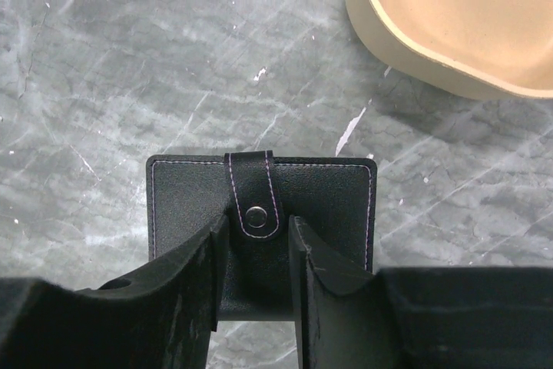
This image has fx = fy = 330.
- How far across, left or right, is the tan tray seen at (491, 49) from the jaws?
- Right 0.100 m
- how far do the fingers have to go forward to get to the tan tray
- 0.053 m
